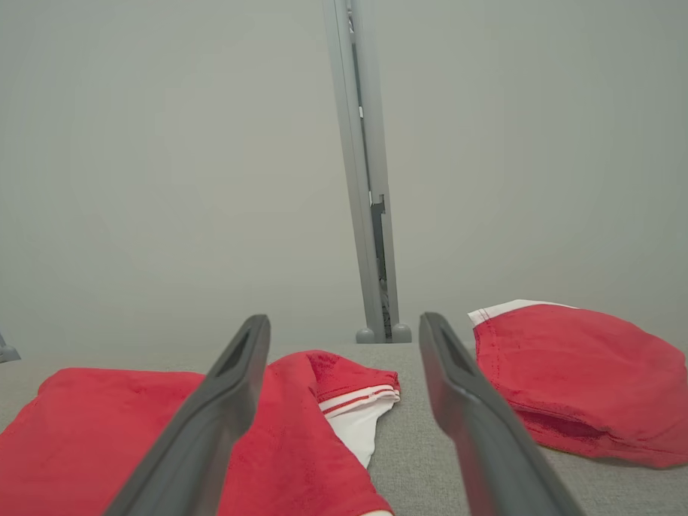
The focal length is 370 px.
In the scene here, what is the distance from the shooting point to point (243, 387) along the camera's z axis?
0.263ft

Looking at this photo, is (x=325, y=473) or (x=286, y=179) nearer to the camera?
(x=325, y=473)

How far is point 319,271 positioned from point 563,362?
0.485 metres

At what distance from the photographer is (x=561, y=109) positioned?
565 millimetres

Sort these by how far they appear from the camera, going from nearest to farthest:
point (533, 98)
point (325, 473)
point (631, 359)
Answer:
point (325, 473) < point (631, 359) < point (533, 98)

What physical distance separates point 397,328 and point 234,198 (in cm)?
40.6

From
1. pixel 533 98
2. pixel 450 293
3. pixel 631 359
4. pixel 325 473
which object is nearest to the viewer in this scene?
pixel 325 473

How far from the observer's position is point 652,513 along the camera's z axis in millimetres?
211

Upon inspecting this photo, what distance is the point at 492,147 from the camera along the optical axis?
0.603m

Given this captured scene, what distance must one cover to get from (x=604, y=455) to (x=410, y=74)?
0.546 m

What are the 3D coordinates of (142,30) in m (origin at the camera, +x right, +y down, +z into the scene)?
(-0.338, -0.382, 0.612)

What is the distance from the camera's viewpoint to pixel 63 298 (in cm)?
83.9

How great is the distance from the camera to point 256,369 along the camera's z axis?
0.294ft

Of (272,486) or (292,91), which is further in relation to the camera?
(292,91)

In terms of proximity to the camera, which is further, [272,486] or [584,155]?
[584,155]

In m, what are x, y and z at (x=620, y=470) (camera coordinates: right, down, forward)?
(0.182, 0.140, 0.240)

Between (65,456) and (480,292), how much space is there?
0.636m

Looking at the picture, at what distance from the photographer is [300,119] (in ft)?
2.077

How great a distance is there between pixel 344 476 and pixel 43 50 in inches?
33.42

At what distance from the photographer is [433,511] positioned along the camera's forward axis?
0.766 ft

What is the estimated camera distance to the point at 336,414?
31.7 centimetres

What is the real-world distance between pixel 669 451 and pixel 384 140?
530 millimetres

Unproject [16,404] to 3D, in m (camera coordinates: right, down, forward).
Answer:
(-0.406, 0.181, 0.441)
